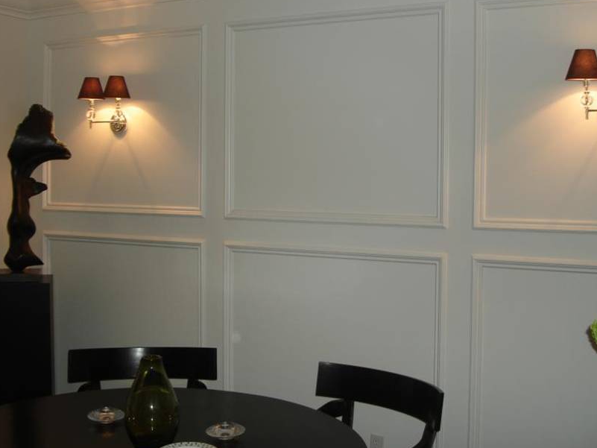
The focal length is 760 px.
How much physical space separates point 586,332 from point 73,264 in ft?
9.09

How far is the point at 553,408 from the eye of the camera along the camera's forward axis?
310 centimetres

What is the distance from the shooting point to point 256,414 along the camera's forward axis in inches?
89.9

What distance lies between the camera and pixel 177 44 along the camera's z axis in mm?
3938

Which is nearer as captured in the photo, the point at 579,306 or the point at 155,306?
the point at 579,306

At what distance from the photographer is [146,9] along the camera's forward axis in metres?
4.02

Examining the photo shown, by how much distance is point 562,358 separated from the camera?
307cm

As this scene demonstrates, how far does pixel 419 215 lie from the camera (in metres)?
3.33

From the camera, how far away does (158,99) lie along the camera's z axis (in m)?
4.02

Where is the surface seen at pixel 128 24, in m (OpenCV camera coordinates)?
(-0.91, -1.07, 4.08)

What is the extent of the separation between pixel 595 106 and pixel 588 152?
180 millimetres

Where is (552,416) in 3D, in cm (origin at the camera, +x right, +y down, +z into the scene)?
(104, 79, 310)

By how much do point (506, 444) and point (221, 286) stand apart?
5.06ft

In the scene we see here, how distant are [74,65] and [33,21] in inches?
15.8

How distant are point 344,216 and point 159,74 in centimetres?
131

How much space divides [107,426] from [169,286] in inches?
73.1

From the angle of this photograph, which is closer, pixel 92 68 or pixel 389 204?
pixel 389 204

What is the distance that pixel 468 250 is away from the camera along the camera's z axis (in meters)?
3.23

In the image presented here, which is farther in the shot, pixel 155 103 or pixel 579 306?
pixel 155 103

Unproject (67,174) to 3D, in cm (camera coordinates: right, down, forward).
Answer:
(-131, -28, 436)

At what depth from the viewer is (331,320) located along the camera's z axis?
11.7 ft
